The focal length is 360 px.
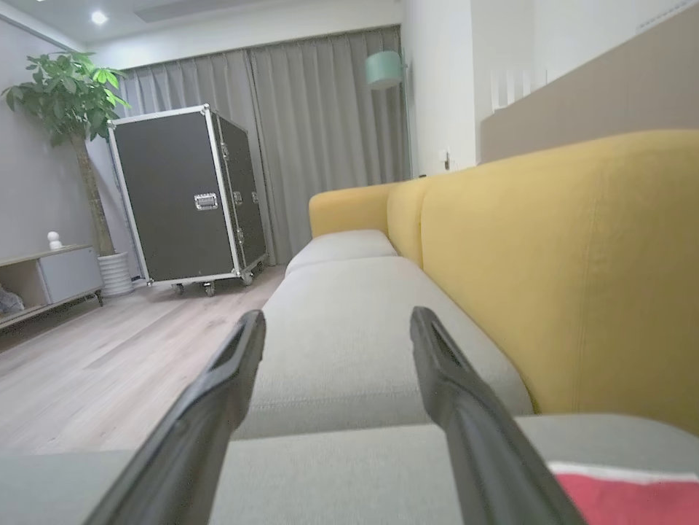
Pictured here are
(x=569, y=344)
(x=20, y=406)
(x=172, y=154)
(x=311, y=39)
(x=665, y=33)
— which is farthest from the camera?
(x=311, y=39)

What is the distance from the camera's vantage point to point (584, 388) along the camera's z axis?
1.688 ft

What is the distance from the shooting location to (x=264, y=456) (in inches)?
14.69

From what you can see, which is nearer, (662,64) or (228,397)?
(228,397)

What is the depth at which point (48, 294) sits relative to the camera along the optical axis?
2.204 metres

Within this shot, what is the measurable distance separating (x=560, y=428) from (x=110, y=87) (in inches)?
159.35

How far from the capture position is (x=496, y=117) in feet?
4.931

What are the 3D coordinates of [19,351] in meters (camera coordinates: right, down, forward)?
(-1.877, 0.497, 1.878)

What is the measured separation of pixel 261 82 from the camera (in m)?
3.434

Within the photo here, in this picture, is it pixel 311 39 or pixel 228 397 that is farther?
pixel 311 39

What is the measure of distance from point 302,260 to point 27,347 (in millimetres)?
1718

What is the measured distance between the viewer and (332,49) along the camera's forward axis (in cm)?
340.6

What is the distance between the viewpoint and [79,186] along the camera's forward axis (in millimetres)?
3038

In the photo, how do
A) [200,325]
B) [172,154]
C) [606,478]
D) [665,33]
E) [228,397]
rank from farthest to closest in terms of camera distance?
[172,154] > [200,325] > [665,33] > [606,478] > [228,397]

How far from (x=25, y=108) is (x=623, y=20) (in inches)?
141.10

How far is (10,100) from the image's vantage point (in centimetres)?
244.6

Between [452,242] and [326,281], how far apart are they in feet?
1.338

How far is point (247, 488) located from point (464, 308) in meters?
0.747

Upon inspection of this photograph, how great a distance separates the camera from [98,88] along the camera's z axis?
110.87 inches

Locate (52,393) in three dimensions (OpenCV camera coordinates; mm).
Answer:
(-1210, 530, 1346)

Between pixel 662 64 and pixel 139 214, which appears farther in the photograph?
pixel 139 214

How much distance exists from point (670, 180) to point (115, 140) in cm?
289.0

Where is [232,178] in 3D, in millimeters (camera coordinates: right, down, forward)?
(-865, -619, 2676)
